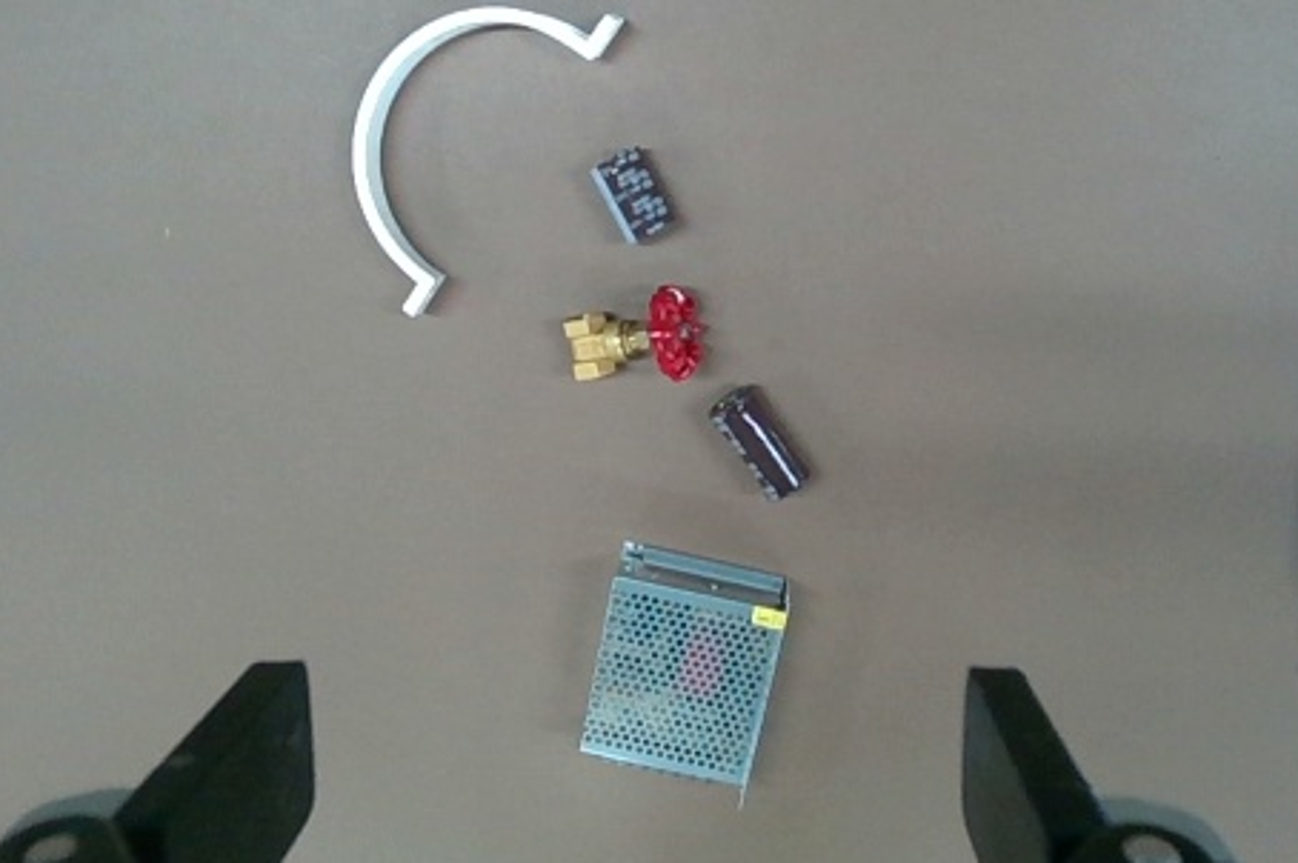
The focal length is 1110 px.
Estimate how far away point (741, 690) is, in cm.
63.0
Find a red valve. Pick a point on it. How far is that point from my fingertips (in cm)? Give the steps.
Where the fingertips would meet: pixel (637, 727), depth ≈ 16.4 cm
Red valve: pixel (676, 327), depth ≈ 58.5 cm
Forward = object depth - fingertip depth = 58.5 - 16.4 = 42.1 cm
Right of the fingertips ≈ -0.6 cm
Down from the fingertips ≈ -5.3 cm
Distance = sqrt(forward^2 + right^2 + down^2) = sqrt(42.1^2 + (-0.6)^2 + (-5.3)^2) = 42.4 cm
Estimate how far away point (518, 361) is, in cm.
63.9
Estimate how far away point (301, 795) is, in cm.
15.1
